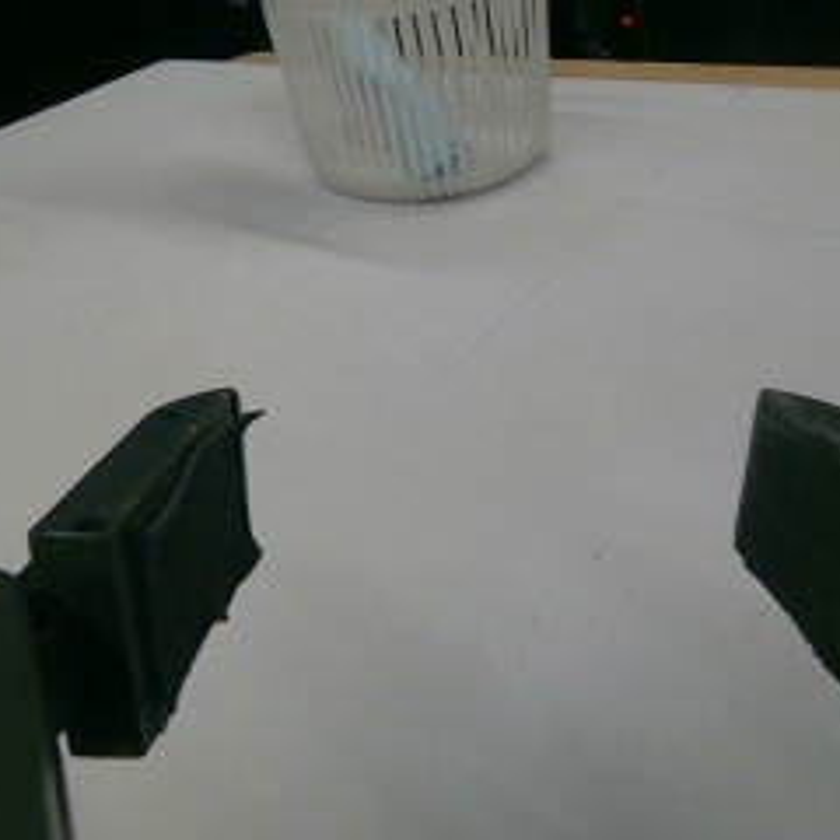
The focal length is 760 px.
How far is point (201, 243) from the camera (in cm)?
35.2
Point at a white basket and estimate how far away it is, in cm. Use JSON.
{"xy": [414, 75], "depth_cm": 30.6}
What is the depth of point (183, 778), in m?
0.15
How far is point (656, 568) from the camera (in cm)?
17.3
